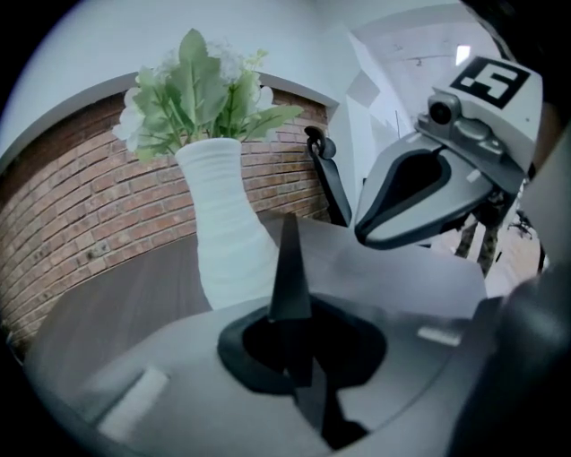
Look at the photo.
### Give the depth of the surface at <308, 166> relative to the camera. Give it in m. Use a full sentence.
Measured from the camera, the surface at <308, 166> is 0.852 meters away.

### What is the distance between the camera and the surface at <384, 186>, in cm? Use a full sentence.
The camera sees the surface at <384, 186> at a depth of 9.1 centimeters.

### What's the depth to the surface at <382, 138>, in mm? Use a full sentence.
Relative to the camera, the surface at <382, 138> sits at a depth of 1277 millimeters.

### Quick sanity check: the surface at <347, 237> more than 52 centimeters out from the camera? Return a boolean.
False

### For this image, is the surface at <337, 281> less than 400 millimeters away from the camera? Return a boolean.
True

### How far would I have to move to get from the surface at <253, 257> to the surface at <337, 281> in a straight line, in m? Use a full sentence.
The real-world distance between the surface at <253, 257> and the surface at <337, 281> is approximately 0.158 meters.

